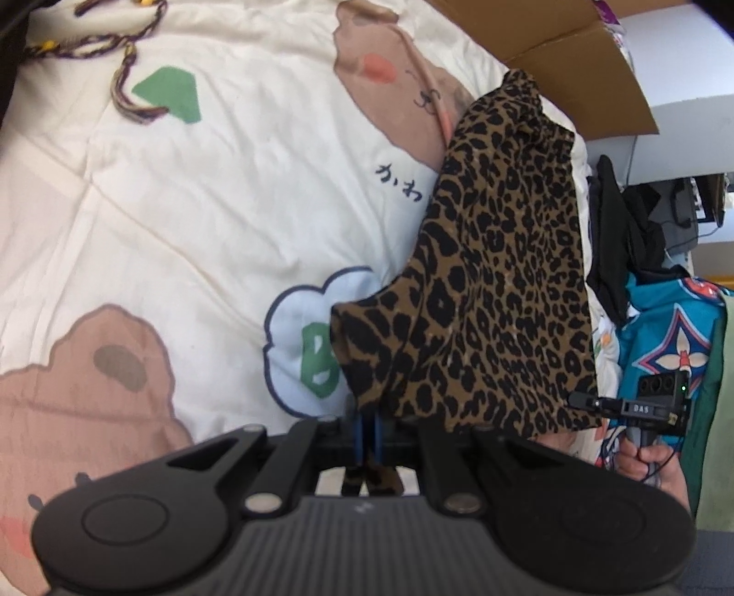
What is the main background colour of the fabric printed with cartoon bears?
White or cream
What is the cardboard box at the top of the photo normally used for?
Storing or shipping items
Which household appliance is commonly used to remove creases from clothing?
An iron
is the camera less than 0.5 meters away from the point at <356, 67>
Yes
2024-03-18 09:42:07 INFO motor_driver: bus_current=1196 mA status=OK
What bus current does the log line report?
The log line reports a bus current of 1196 mA.
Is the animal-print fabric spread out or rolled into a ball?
The animal-print fabric is spread out.
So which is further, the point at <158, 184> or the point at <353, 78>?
The point at <353, 78>
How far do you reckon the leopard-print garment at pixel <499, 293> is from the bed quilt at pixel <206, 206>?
0.270 meters
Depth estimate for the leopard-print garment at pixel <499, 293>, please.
0.317 meters
